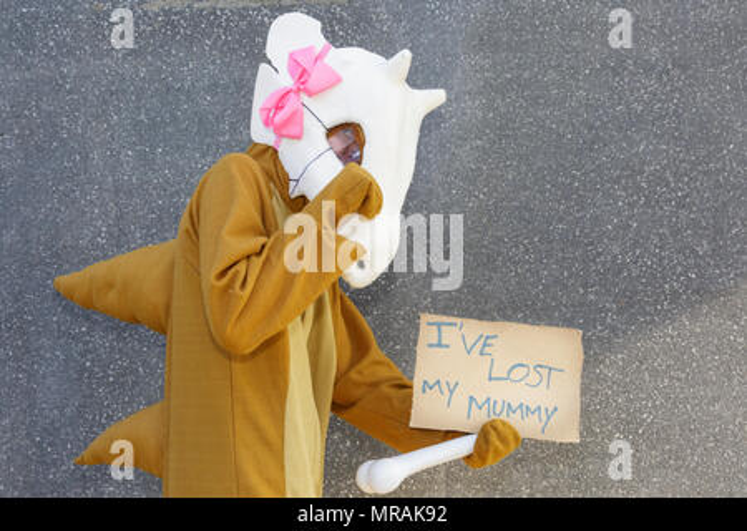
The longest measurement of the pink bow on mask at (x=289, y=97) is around 0.7ft.
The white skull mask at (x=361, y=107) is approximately 1.0ft in width.
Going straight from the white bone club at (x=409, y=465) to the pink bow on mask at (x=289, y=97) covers 2.3ft.
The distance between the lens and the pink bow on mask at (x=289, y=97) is 7.2ft.
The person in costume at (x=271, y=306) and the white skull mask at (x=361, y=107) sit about 1.3ft from each other.
